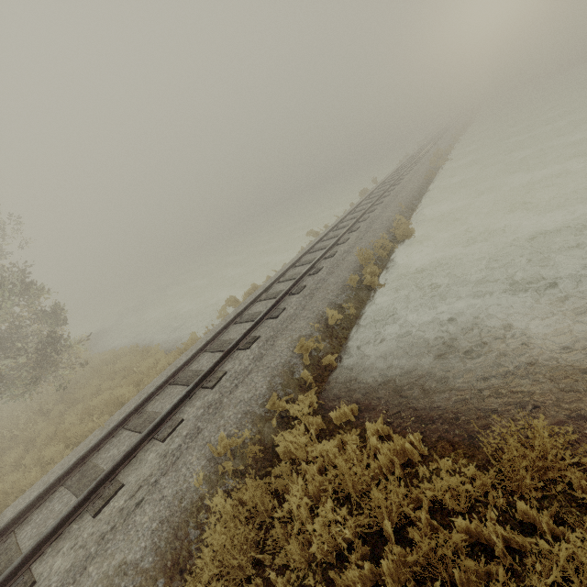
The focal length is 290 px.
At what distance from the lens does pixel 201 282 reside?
2750cm

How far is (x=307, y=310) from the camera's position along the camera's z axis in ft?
28.1

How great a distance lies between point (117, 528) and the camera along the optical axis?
4.53m

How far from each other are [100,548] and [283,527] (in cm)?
289

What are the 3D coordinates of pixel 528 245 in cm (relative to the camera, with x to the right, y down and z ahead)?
(626, -128, 780)

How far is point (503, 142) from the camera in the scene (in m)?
22.6

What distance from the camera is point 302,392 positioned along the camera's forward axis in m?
6.06

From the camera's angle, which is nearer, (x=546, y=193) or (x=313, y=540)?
(x=313, y=540)

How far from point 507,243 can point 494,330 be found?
4.34 metres

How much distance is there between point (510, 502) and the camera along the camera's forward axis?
313cm

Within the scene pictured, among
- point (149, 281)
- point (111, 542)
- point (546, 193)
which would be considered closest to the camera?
point (111, 542)

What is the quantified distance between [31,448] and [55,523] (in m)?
7.27

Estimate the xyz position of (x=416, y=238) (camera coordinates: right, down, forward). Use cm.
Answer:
(518, -233, 1234)

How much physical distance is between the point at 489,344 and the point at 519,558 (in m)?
3.26

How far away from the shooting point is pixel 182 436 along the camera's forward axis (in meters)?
5.71

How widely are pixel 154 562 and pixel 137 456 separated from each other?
2247 millimetres

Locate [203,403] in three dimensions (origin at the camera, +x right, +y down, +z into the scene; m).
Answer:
(-1.96, 2.38, 6.38)

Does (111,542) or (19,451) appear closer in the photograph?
(111,542)

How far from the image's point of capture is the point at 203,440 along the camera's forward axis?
18.0 ft

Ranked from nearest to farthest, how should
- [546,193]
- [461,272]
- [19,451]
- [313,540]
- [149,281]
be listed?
[313,540] → [461,272] → [19,451] → [546,193] → [149,281]

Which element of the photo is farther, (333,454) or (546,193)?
(546,193)
